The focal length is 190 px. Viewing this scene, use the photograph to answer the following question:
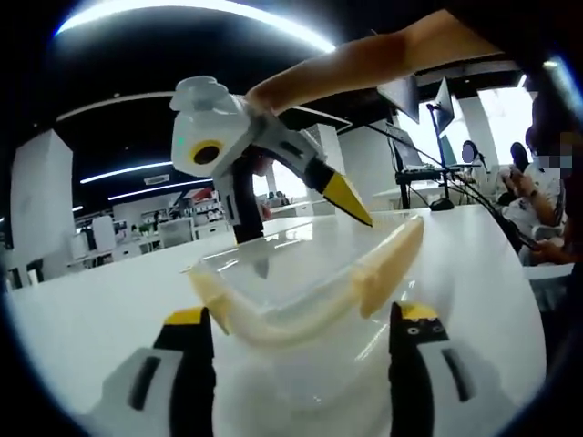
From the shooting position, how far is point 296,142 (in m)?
0.16

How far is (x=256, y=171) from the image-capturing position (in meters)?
0.20

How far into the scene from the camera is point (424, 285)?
0.16m

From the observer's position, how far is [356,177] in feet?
16.79

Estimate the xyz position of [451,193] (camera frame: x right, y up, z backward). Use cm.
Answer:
(137.4, 20.9, -127.2)

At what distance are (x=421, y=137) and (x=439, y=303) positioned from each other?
4.78m

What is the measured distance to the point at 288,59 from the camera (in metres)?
1.99

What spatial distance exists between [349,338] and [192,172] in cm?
19.6

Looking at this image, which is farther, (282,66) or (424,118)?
(424,118)

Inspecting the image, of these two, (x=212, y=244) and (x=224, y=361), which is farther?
(x=212, y=244)

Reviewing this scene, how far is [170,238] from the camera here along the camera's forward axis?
1.80 m

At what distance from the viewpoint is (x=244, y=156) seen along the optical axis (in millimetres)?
184

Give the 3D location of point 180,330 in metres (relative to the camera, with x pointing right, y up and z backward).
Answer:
(-0.056, -0.055, -0.068)

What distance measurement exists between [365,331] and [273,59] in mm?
2879

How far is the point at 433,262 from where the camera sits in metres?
0.21

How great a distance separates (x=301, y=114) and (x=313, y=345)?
175.27 inches
